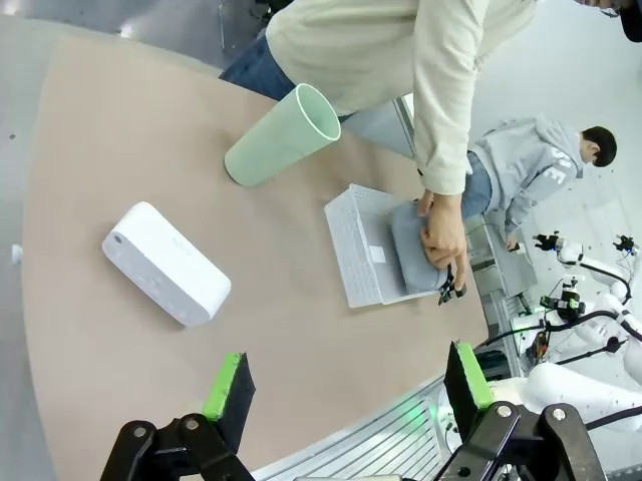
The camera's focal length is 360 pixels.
Operator: How much is the distance from point (x=378, y=210) to point (x=158, y=263)? Report lengths in inches. A rough figure will do. Reply in plain English.
Robot: About 21 inches.
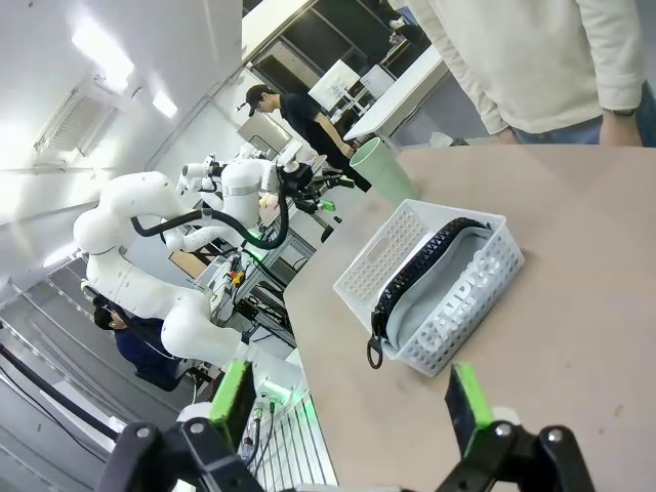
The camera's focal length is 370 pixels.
Operator: How much is the distance from point (x=72, y=122) to point (x=261, y=36)? Report lengths in inches. A rough figure will do. Reply in plain English.
Robot: About 152 inches.
